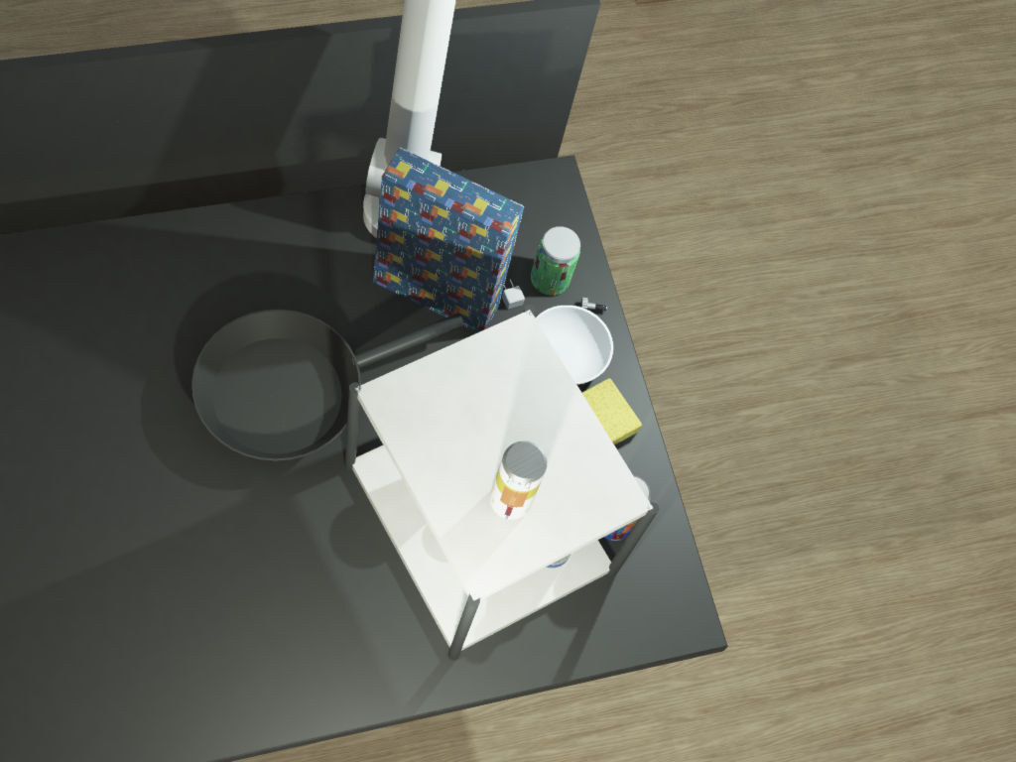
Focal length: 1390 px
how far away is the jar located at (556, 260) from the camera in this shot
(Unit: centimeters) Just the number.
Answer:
207
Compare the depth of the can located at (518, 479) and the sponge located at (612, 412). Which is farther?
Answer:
sponge
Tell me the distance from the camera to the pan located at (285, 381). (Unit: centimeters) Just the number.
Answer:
204
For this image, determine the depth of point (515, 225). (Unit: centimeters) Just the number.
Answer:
189
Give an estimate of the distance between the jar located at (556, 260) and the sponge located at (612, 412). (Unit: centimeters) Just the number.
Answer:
24
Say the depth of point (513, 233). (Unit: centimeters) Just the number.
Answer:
190
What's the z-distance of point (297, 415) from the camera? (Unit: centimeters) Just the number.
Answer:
202
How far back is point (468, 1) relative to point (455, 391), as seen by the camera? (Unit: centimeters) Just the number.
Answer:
166
